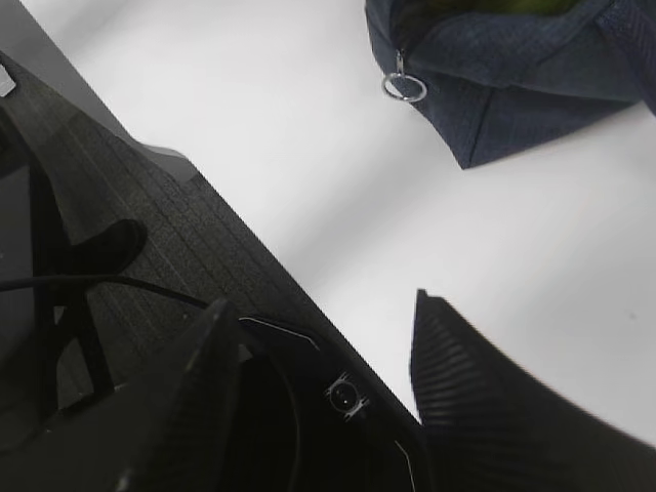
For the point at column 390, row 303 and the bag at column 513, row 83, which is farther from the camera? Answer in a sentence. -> Of the point at column 390, row 303 and the bag at column 513, row 83, the more remote from the camera is the point at column 390, row 303.
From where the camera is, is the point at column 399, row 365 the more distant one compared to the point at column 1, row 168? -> No.
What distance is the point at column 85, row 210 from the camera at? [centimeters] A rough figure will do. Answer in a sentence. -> The estimated depth of the point at column 85, row 210 from the camera is 136 cm.
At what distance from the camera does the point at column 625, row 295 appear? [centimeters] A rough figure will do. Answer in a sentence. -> The estimated depth of the point at column 625, row 295 from the camera is 32 cm.
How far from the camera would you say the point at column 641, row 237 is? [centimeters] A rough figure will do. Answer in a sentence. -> Seen from the camera, the point at column 641, row 237 lies at a depth of 33 cm.
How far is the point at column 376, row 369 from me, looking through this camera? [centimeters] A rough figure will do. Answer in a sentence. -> The range from the camera to the point at column 376, row 369 is 34 cm.
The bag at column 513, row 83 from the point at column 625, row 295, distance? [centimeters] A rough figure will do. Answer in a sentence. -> The estimated distance from the point at column 625, row 295 to the bag at column 513, row 83 is 16 cm.
